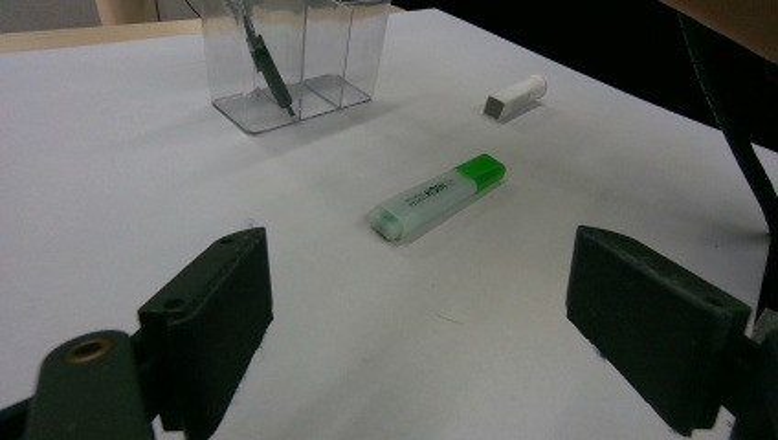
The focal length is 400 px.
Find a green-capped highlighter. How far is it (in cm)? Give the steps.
Position in the image: (441, 195)
Edges: (428, 179), (446, 209)
Size in pixels = √((446 - 428)² + (209 - 179)²) = 35 px
Real size ≈ 2.3 cm
Depth = focal length × real size / size in pixels = 400 × 2.3 / 35 = 26.3 cm
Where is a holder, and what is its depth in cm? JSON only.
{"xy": [294, 65], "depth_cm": 27.3}
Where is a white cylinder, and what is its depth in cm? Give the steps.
Position in the image: (516, 96)
Edges: (509, 85), (522, 111)
Size in pixels = √((522 - 509)² + (111 - 85)²) = 29 px
Real size ≈ 3.0 cm
Depth = focal length × real size / size in pixels = 400 × 3.0 / 29 = 41.4 cm
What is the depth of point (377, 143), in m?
0.308
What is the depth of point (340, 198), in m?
0.252
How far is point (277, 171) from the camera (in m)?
0.261
